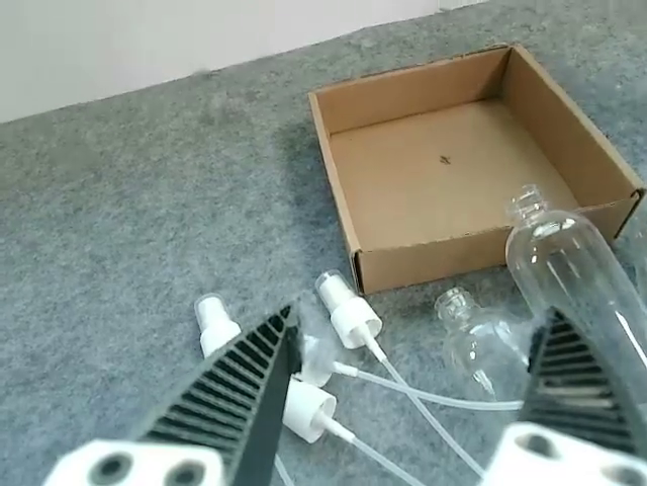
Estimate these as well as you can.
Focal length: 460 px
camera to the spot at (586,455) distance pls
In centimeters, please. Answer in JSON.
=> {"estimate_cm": 7.0}
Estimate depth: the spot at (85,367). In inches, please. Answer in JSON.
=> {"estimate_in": 10.1}
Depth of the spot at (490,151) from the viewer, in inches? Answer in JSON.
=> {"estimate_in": 12.3}
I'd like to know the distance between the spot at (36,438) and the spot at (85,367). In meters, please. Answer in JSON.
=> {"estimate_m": 0.041}
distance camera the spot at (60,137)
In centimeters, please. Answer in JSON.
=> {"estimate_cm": 40.0}
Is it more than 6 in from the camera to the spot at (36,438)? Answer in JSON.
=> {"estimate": true}
